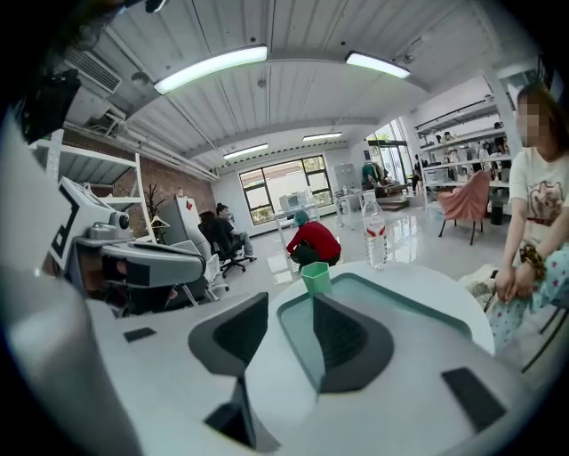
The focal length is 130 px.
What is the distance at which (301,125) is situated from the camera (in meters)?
2.88

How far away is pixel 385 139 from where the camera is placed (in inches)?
164.60

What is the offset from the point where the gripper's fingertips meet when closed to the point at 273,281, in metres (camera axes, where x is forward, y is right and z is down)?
(1.615, -0.187, 0.682)

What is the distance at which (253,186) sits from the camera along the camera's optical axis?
4628mm

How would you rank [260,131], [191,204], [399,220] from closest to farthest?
[191,204] → [399,220] → [260,131]

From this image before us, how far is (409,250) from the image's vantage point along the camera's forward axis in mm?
1394

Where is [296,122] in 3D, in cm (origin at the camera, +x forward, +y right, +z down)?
(285.0, 21.5, -260.1)

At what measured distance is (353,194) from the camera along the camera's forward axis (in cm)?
268.0

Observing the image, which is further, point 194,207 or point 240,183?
point 240,183

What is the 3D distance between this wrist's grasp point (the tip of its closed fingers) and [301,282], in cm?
33.0

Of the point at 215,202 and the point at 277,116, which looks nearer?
the point at 277,116

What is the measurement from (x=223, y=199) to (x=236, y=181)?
2.678 feet

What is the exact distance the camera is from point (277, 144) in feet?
12.90

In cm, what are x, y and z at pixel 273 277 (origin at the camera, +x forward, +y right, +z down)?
(184.1, -20.6, 71.7)

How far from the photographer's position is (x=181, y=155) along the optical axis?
2.65 meters

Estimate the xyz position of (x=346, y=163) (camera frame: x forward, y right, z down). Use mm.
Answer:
(4746, 2289, -2494)

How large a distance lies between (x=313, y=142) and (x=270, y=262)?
170.52 inches

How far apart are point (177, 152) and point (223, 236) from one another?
259.6 cm

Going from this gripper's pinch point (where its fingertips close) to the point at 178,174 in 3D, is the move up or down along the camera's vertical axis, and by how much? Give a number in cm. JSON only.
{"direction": "up", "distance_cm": 136.9}

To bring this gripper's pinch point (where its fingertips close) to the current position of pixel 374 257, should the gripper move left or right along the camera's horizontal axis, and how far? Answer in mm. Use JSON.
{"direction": "right", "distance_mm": 256}

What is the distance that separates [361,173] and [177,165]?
610.8cm

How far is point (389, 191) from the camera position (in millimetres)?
4114

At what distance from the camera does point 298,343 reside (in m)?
0.21

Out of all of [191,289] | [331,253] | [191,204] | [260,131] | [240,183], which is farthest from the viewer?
[240,183]

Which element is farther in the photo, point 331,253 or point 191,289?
point 331,253

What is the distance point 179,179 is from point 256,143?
2.31 m

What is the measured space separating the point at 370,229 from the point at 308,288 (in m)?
0.23
